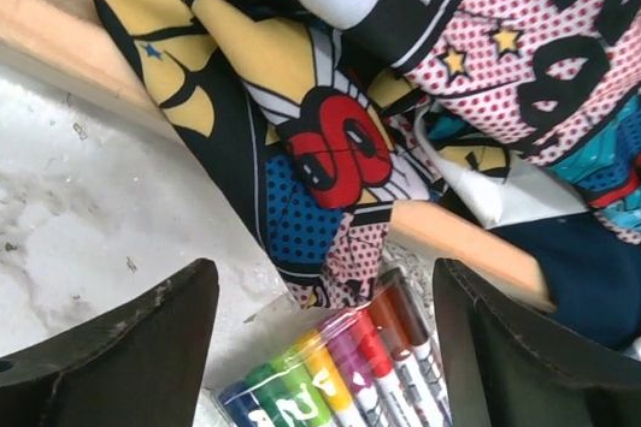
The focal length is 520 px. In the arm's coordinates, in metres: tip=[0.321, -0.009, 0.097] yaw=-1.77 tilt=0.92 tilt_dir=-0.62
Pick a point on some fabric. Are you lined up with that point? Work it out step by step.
Fabric: at (605, 295)
Where the gripper would land if lowered vertically: (304, 262)
Gap right in the picture ~ 0.153 m
Gap up in the picture ~ -0.029 m
Picture right, in the arm's axes = (cos(yaw), sin(yaw)) = (cos(-1.77), sin(-1.77)) = (-0.198, -0.980)
Picture up, in the arm's axes = (-sin(yaw), cos(yaw)) = (0.980, -0.198)
Move = gap right * picture right + gap up * picture up = 0.153 * (-0.198, -0.980) + (-0.029) * (0.980, -0.198) = (-0.059, -0.144) m
Goal = tip + move = (0.321, -0.009) + (-0.059, -0.144) = (0.262, -0.153) m
Distance to move = sqrt((-0.059)**2 + (-0.144)**2) = 0.156 m
Lined up (within 0.02 m)? 0.156 >= 0.02, so no
